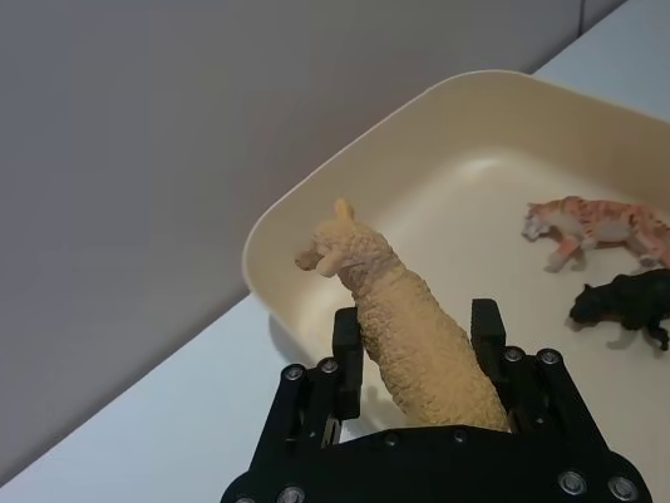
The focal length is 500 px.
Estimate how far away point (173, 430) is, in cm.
29.1
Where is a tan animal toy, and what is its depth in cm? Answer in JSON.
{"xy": [433, 378], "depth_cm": 14.9}
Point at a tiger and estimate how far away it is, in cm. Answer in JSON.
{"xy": [586, 223], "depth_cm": 32.5}
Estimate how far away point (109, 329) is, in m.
0.289
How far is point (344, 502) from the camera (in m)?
0.099
